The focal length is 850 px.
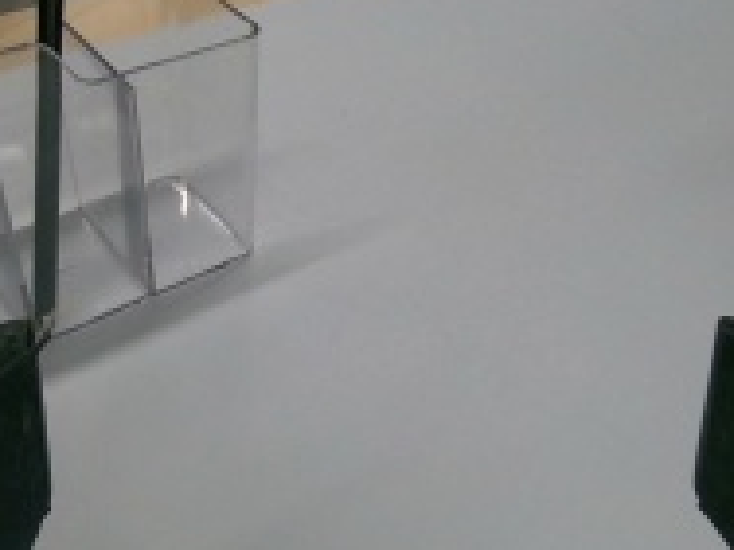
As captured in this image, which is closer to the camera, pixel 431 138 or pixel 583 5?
pixel 431 138

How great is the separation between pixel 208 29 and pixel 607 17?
0.907 ft

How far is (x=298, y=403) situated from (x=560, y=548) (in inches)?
3.32

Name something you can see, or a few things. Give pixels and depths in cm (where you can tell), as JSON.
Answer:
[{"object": "thin dark brush", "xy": [48, 103], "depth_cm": 21.2}, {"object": "clear two-compartment holder", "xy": [189, 122]}]

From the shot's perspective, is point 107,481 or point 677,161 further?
point 677,161

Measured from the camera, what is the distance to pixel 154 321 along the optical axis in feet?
0.898

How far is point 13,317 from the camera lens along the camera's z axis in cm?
24.7

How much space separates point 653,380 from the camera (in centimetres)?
27.9

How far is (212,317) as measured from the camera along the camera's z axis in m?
0.278

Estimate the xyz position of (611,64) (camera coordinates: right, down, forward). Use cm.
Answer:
(11.8, -10.3, 43.4)

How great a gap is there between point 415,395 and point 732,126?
0.744 ft

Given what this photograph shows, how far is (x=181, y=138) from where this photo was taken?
0.811ft

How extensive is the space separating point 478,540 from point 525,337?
0.080m

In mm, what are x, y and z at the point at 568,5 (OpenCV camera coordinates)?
(107, -145, 476)

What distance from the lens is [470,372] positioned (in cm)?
27.2

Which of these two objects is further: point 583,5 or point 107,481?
point 583,5

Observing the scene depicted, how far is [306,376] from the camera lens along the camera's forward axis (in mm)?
264

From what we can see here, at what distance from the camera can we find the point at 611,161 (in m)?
0.369
